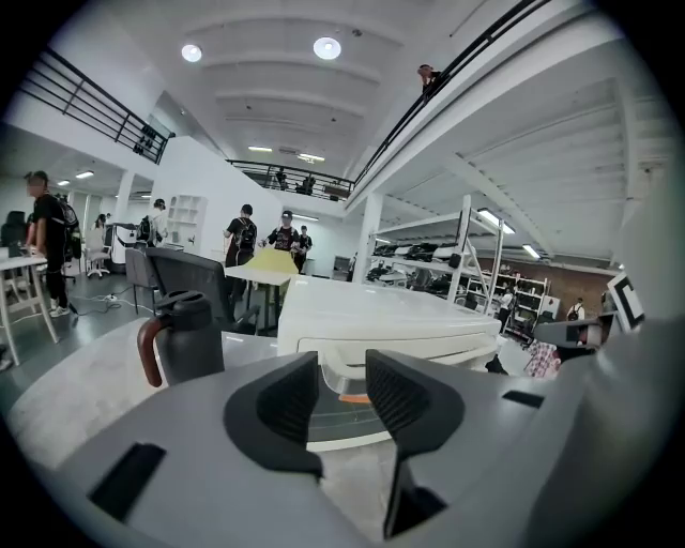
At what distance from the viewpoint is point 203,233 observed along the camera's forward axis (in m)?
2.919

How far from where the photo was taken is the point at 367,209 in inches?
112.44

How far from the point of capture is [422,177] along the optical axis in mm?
2210

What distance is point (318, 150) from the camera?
5.766 m

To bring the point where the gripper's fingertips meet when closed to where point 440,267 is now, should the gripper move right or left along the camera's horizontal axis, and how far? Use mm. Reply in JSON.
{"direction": "right", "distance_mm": 769}

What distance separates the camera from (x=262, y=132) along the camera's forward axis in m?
4.604

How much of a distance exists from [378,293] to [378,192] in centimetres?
280.1

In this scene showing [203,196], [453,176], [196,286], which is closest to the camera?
[196,286]

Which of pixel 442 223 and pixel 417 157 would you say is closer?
pixel 442 223

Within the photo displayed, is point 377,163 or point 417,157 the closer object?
point 417,157

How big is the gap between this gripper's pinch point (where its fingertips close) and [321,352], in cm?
5.6

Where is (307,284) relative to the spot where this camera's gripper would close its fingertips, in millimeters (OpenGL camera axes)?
(-78, 33, -199)

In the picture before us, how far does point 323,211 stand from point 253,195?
2.138 meters

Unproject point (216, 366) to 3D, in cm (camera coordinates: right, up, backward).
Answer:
(-24.9, -18.4, -24.3)

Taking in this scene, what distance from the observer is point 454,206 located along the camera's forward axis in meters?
2.889

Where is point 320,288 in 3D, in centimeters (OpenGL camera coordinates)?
(-4.1, -2.7, -28.8)

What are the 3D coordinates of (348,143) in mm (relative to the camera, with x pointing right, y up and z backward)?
(183, 4905, -5141)

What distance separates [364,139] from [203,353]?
6165 mm

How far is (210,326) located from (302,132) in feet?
23.172

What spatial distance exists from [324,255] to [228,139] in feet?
21.295

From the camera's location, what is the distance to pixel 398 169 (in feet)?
6.006

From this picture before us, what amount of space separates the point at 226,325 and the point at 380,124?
521.7cm

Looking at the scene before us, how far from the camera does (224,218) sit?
119.28 inches

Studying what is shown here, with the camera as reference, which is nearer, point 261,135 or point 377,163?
point 377,163

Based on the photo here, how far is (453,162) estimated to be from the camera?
1515 millimetres

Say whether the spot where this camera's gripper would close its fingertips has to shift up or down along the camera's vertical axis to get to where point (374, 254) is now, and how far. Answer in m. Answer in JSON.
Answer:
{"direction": "up", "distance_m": 0.384}

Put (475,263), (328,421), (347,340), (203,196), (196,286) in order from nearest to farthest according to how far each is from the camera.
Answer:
(347,340), (328,421), (196,286), (475,263), (203,196)
